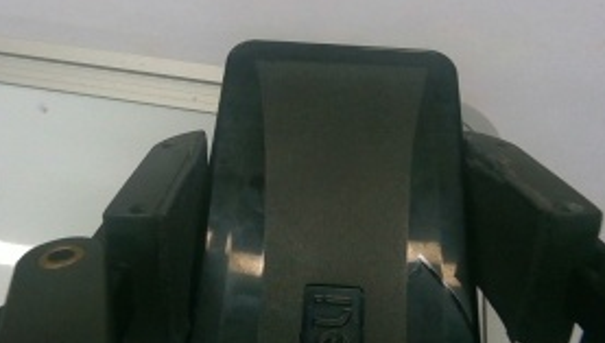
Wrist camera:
Operator: Give me the depth of the eraser near 337,239. (Unit: centimetres) Format: JSON
Robot: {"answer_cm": 7.9}
Operator: Let me know how far beyond pixel 464,341 pixel 433,40 sits along the viewing direction. (Unit: centimetres) Format: JSON
Robot: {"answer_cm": 10.6}
Operator: what's the real distance the eraser near 337,239 to pixel 313,250
(Unit: centimetres) Format: JSON
Robot: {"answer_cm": 0.4}
Operator: What distance separates pixel 313,250 from the camera? (Unit: centimetres) Format: JSON
Robot: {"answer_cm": 7.8}
Operator: Given pixel 182,234 and pixel 29,237, return the one farther from the camera. Format: JSON
Robot: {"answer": "pixel 29,237"}
Operator: Could you tell me how far apart pixel 29,237 and pixel 182,234 really are? (Unit: centimetres) Format: JSON
Robot: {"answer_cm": 7.7}
Operator: how far away is pixel 282,298 from the camera in this shot
(Unit: centimetres) Format: JSON
Robot: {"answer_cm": 7.5}
Operator: Depth estimate for pixel 330,217, please. (Unit: centimetres) Format: JSON
Robot: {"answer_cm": 8.1}
